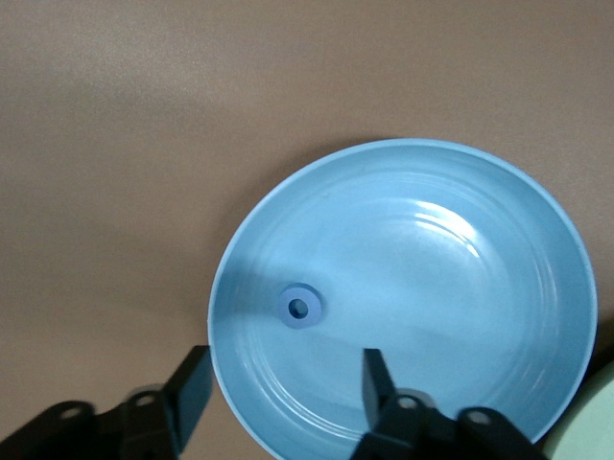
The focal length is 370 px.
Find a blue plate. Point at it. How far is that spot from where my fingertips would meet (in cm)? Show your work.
Where the fingertips would meet: pixel (286, 374), depth ≈ 16.4 cm
Blue plate: pixel (461, 279), depth ≈ 20.3 cm
Ahead = object depth − fingertip depth = 20.3 − 16.4 = 3.9 cm
Right of the fingertips ≈ 9.4 cm
Down from the fingertips ≈ -3.7 cm
Straight-line distance = √(ahead² + right² + down²) = √(3.9² + 9.4² + (-3.7)²) = 10.8 cm
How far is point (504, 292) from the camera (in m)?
0.20
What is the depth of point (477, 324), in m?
0.21
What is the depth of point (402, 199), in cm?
19.4
